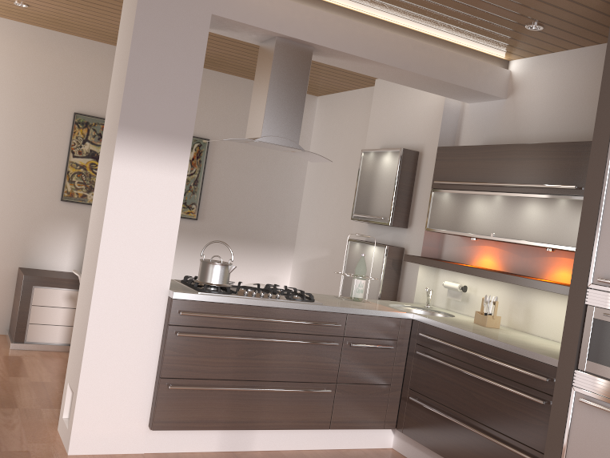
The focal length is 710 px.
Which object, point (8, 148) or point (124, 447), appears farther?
point (8, 148)

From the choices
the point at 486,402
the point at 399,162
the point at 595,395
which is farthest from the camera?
the point at 399,162

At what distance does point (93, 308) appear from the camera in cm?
374

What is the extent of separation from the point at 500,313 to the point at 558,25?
6.05ft

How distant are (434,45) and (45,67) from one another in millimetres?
3559

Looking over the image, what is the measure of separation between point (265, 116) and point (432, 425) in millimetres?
2088

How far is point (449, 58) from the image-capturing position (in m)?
4.61

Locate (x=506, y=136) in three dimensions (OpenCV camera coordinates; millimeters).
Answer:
(1378, -632, 4801)

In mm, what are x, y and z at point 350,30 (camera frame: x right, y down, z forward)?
(276, -1202, 4275)

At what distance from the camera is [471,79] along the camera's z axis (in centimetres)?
471

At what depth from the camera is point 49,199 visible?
639 cm

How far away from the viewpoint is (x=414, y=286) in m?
5.27

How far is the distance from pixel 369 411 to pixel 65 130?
379 cm

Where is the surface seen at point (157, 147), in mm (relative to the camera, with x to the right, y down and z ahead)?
(-786, -434, 3818)

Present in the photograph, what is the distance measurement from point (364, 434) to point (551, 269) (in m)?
1.57

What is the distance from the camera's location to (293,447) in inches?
170

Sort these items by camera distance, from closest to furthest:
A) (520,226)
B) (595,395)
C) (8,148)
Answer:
(595,395) → (520,226) → (8,148)

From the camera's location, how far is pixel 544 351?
146 inches

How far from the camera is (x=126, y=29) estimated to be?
12.7 feet

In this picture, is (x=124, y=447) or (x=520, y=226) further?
(x=520, y=226)

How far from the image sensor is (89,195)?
21.4 ft

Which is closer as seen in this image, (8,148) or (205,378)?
(205,378)

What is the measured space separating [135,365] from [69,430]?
47 centimetres
